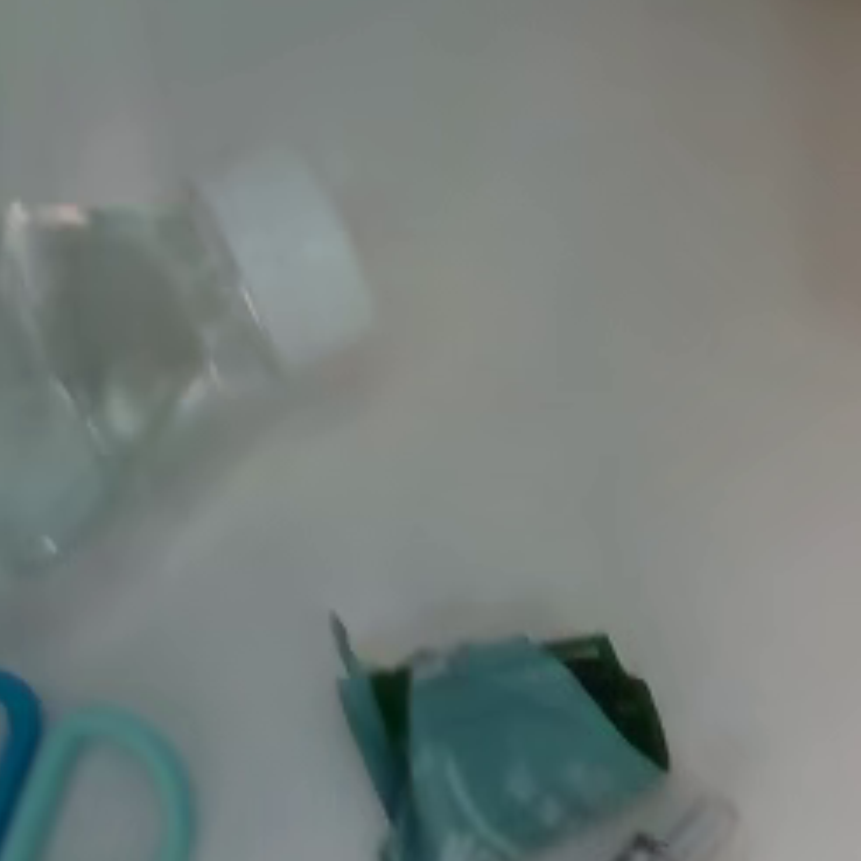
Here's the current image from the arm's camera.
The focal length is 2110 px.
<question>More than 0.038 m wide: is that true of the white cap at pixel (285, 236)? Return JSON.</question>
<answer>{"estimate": false}</answer>
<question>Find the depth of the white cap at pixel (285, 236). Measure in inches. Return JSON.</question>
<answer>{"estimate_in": 12.5}</answer>
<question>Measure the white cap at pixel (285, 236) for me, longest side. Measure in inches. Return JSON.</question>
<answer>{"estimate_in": 1.3}</answer>
